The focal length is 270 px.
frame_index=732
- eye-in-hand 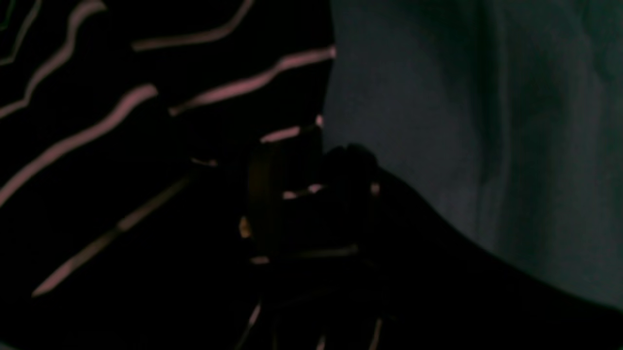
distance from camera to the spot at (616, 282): 11 cm.
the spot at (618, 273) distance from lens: 11 cm.
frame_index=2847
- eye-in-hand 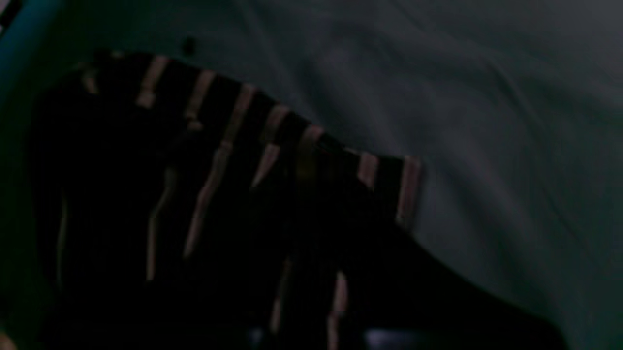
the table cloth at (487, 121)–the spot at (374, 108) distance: 9 cm.
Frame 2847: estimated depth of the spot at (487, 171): 19 cm.
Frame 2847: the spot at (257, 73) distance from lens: 23 cm.
